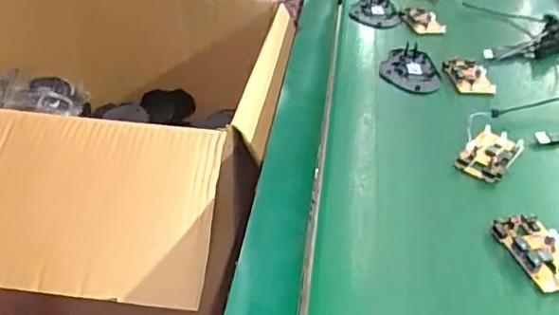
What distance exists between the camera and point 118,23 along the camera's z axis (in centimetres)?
111.8

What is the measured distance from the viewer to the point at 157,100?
41.97 inches

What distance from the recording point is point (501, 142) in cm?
58.6

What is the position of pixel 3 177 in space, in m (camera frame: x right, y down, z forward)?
(-0.303, 0.022, 0.608)

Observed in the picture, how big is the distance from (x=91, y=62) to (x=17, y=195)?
29.15 inches

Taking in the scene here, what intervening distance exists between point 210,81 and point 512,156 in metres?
0.567

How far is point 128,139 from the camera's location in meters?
0.572

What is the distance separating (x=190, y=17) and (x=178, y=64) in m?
0.167

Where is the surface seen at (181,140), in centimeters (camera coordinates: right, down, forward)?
(-10.0, -1.7, 56.4)

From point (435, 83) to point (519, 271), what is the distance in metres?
0.313

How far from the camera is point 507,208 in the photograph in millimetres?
505

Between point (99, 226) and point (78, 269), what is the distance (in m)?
0.065

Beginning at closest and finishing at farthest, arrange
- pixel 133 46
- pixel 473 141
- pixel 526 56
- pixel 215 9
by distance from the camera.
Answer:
pixel 473 141 < pixel 526 56 < pixel 215 9 < pixel 133 46

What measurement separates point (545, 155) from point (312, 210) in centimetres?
27.8

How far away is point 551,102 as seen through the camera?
0.659 metres

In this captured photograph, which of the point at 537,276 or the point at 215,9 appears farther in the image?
the point at 215,9

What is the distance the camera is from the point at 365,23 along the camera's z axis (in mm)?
867

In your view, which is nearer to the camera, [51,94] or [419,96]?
[419,96]

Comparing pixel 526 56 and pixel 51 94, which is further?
pixel 51 94

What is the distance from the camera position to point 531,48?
0.789m

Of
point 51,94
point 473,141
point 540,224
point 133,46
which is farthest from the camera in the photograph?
point 133,46

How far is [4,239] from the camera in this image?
2.084 ft

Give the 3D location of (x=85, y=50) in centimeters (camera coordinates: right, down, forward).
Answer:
(-44.5, -24.5, 127.3)
